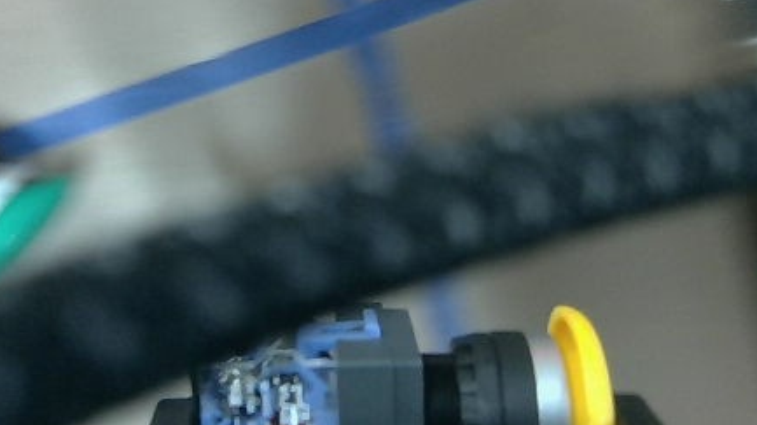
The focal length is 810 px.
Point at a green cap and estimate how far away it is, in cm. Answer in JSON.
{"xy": [30, 210], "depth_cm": 27.1}
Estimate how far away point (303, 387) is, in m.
0.14
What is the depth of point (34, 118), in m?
0.27
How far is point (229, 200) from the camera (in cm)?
27.5
